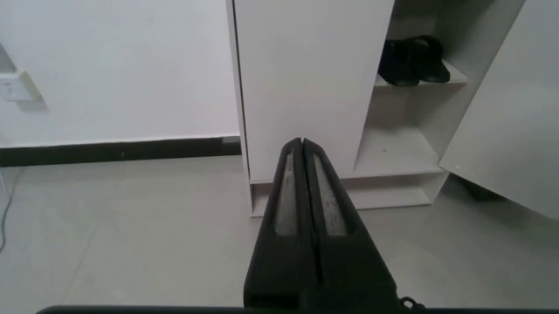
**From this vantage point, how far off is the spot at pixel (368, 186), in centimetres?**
72.2

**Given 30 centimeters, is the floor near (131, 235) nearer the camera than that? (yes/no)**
No

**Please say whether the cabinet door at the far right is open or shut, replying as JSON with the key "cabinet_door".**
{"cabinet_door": "open"}

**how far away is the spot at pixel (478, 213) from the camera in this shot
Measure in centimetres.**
69.8

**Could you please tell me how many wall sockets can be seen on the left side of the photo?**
Just one

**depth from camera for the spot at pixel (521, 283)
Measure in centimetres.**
57.5

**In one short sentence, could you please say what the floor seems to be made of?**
The floor seems to be made of smooth tiles.

